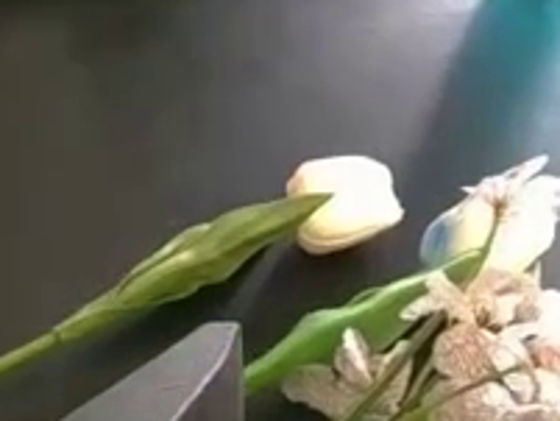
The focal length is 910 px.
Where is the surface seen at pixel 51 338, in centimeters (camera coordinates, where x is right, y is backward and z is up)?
(-7.3, -30.1, -4.2)

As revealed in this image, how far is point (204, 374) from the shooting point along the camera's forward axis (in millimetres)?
88

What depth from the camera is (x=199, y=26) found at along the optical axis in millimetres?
495

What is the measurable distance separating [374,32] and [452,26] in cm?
4.3

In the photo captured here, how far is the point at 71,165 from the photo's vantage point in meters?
0.394

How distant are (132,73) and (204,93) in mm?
43

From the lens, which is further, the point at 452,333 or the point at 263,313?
the point at 263,313

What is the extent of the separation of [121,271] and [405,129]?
14.4cm

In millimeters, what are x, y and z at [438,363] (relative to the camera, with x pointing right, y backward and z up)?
(40, -222, -38)

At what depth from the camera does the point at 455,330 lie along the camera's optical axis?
224 mm

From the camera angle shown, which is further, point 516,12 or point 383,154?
point 516,12

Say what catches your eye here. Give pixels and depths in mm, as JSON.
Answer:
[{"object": "white tulip", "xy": [346, 204], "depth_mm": 321}]

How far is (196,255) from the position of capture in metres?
0.308

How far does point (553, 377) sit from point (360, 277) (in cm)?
11.1

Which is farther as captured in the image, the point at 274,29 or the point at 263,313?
the point at 274,29

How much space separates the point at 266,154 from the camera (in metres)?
0.391

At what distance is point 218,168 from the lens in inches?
15.15

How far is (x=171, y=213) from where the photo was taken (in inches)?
14.25
